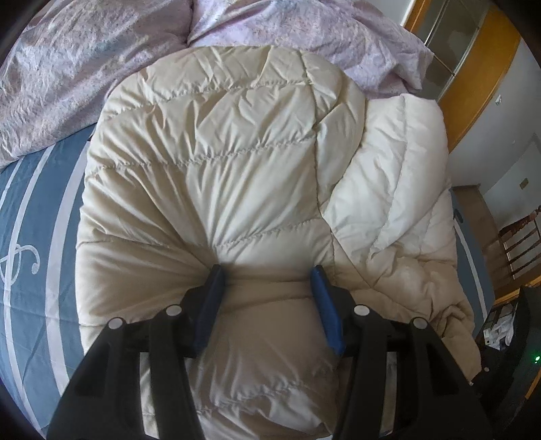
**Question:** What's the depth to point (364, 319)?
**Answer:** 7.0 centimetres

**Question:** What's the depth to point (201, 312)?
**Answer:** 7.7 centimetres

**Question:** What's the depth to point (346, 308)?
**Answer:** 8.0 centimetres

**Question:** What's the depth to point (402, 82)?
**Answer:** 32.4 centimetres

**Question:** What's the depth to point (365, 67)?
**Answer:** 27.1 centimetres

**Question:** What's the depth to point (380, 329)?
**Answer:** 6.3 centimetres

